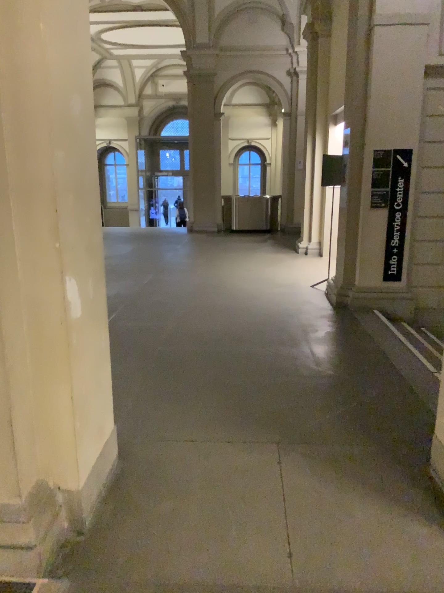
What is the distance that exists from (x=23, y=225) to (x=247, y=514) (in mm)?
1638

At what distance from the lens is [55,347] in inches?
79.5

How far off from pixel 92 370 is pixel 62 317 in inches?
15.8

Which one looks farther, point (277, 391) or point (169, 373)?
point (169, 373)

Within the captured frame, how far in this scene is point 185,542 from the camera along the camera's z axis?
2.15 m

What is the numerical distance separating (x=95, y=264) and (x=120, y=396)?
4.97ft

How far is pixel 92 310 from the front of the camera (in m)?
2.34

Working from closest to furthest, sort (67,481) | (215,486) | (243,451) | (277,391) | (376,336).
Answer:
(67,481) → (215,486) → (243,451) → (277,391) → (376,336)

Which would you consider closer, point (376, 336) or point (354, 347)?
point (354, 347)

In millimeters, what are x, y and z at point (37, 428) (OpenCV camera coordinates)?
(-773, 581, 2074)

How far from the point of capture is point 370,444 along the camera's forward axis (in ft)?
9.59

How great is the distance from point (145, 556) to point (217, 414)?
4.27 feet

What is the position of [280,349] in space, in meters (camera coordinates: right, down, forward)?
(0.54, 0.54, 4.50)

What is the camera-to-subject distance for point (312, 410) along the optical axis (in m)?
3.35

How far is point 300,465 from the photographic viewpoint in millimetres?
2727

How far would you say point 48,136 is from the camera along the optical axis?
1825mm

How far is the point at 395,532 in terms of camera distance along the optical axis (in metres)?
2.20

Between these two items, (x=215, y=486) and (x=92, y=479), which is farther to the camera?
(x=215, y=486)

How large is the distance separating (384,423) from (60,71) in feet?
8.79

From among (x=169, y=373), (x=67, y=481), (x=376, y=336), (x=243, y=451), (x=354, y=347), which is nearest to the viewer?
(x=67, y=481)

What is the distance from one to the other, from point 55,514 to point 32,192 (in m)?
1.32

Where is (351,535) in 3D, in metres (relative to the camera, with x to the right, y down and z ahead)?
(0.58, 1.09, 2.19)

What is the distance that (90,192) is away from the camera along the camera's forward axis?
7.58ft
